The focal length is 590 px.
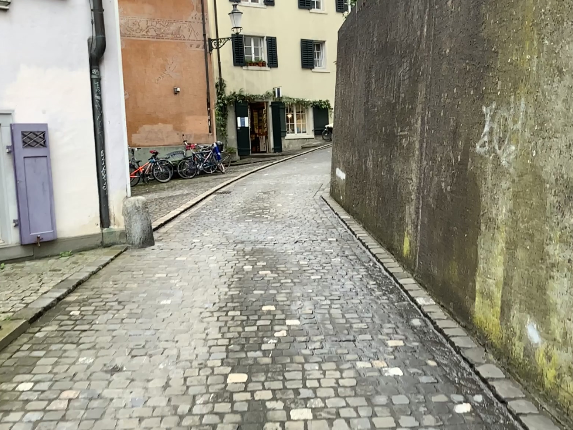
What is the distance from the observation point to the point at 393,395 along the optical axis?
305 cm

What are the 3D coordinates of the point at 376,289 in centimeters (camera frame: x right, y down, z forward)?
(73, 60, 485)

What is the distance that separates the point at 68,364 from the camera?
3471 mm

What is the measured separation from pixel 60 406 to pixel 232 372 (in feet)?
2.99

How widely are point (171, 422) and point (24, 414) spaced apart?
29.4 inches

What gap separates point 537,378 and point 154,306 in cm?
277

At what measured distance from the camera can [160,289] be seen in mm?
4970

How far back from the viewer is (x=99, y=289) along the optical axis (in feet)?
16.3

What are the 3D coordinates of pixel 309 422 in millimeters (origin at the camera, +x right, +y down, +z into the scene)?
(109, 967, 2801)

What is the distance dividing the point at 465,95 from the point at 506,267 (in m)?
1.27

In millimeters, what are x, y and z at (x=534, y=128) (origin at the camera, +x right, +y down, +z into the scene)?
(1214, -422, 2925)

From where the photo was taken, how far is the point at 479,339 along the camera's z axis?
142 inches

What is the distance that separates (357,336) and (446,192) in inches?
47.2

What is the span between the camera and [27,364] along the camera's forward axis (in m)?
3.47

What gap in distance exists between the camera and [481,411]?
2.84m

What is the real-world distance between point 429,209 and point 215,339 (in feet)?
6.24

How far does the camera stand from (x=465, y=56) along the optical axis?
3.92 meters

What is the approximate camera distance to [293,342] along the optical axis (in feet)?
12.5
